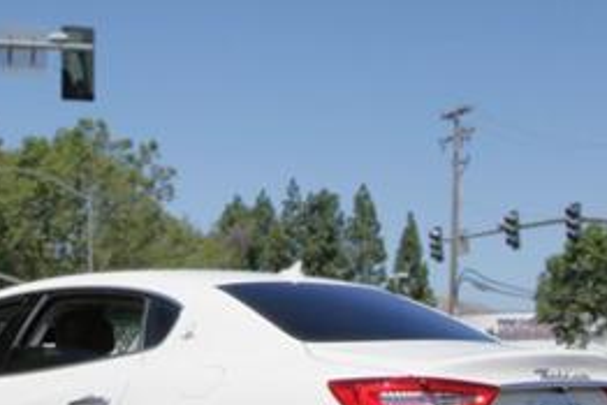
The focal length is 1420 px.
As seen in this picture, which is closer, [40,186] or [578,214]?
[578,214]

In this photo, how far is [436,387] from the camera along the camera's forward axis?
18.0ft

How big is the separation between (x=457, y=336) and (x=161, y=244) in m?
57.7

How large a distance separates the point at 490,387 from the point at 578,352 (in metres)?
0.86

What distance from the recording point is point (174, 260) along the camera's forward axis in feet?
210

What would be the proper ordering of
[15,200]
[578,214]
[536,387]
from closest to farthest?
[536,387] → [578,214] → [15,200]

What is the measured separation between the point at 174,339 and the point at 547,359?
5.14 ft

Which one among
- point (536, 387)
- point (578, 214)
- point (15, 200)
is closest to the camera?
point (536, 387)

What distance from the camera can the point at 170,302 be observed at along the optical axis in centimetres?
630

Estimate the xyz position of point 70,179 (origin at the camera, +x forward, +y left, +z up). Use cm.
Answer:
(6560, 1087, 109)

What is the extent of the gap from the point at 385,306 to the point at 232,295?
2.89ft

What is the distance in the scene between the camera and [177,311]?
20.4 ft

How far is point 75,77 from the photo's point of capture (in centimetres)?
2195

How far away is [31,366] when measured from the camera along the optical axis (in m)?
6.66

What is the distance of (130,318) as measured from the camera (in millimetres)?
6441

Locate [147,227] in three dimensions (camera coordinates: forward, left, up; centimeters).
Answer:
(6356, 705, -115)

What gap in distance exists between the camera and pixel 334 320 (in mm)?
6204

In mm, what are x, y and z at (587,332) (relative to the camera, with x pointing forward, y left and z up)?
(73650, -14460, -6640)

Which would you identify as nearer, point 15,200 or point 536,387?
point 536,387

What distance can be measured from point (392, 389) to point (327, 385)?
25 cm

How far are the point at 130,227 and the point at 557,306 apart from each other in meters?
24.1

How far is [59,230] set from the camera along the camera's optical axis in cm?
6294
